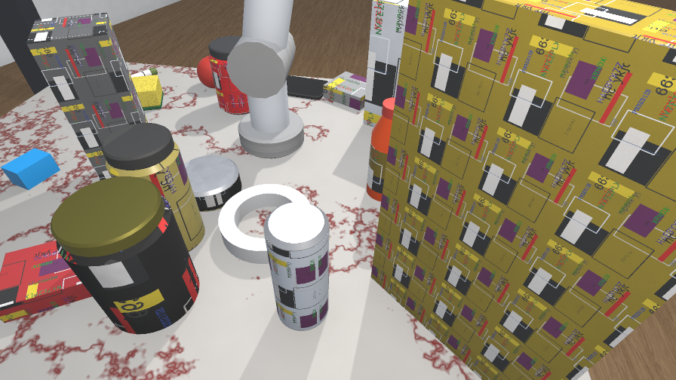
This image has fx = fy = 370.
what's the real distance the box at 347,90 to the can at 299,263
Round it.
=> about 47 cm
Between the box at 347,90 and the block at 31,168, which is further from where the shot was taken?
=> the box
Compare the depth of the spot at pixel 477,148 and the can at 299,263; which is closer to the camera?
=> the spot at pixel 477,148
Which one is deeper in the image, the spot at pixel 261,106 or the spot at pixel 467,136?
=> the spot at pixel 261,106
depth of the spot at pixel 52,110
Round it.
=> about 67 cm
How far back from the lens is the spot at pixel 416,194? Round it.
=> about 30 cm
